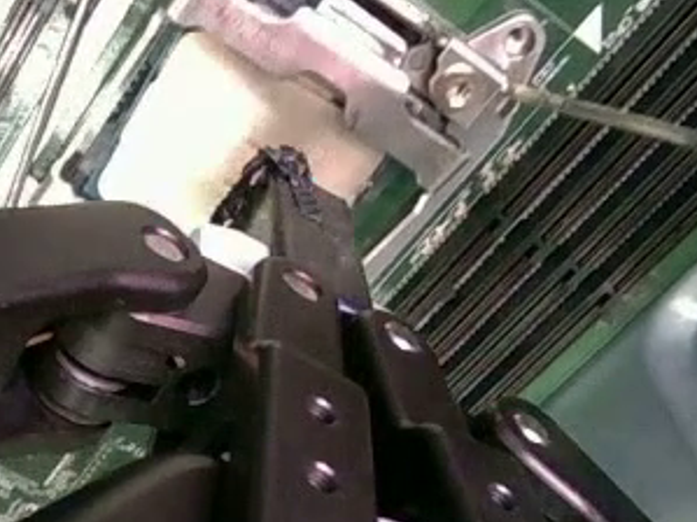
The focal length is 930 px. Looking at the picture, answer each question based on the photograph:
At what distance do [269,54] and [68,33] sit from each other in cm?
3.7

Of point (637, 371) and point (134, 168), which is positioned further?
point (637, 371)

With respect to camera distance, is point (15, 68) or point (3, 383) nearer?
point (3, 383)

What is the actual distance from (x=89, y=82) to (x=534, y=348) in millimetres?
110

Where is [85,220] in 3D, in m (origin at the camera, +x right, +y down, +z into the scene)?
(-0.032, -0.005, 0.111)

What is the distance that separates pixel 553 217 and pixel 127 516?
0.427 feet

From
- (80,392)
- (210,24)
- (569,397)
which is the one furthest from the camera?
(569,397)

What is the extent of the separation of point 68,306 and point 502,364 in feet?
0.42

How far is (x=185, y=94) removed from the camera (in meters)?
0.16

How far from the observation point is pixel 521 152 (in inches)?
7.19

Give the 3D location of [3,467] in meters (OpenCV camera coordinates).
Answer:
(-0.083, 0.050, 0.214)

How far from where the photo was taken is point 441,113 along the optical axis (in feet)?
0.57

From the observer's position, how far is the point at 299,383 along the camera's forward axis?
9.9 centimetres

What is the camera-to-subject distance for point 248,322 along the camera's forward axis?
0.370ft

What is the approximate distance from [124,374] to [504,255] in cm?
10.3

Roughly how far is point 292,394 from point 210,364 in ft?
0.08

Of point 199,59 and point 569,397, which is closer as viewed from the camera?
point 199,59

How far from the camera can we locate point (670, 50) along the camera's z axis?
0.18 m

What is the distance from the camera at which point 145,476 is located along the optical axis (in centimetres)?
8.4

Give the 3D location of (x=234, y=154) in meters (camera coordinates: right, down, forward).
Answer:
(-0.021, -0.020, 0.171)

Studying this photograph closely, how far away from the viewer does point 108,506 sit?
7.8 cm

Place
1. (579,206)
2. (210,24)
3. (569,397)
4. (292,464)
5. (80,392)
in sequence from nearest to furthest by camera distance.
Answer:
(292,464)
(80,392)
(210,24)
(579,206)
(569,397)

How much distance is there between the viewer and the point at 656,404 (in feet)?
0.64
